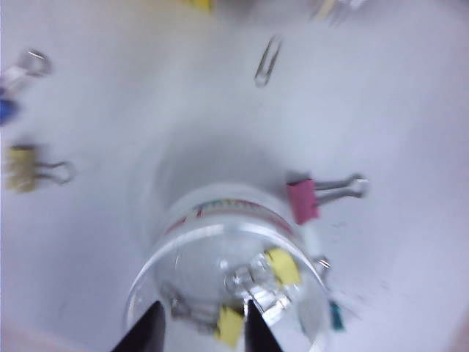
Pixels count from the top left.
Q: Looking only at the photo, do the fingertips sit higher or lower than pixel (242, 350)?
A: higher
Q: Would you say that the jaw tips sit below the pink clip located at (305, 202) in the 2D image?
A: yes
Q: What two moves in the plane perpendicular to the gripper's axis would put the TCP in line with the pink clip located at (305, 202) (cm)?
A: right 4.8 and down 4.1
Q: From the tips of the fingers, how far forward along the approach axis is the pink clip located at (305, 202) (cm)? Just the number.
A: 10.6
